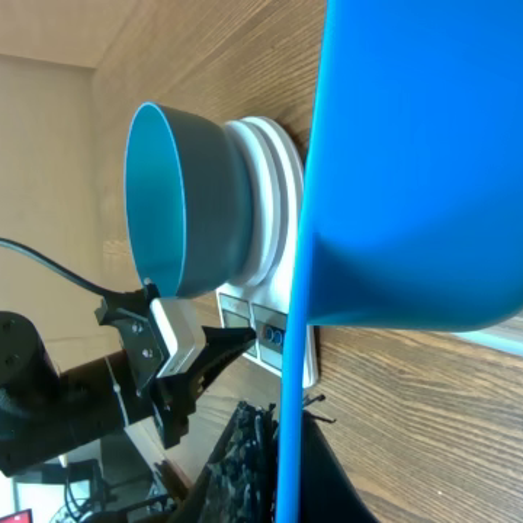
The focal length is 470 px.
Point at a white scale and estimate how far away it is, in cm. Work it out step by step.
Pixel: (254, 295)
Endpoints: (253, 360), (265, 118)
Size in pixels = √((265 - 253)² + (360 - 118)²) = 242 px
Real size ≈ 22.0 cm
Distance = focal length · real size / size in pixels = 470 · 22.0 / 242 = 42.7 cm
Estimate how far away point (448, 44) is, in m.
0.092
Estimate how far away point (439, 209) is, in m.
0.095
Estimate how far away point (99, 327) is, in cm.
117.2
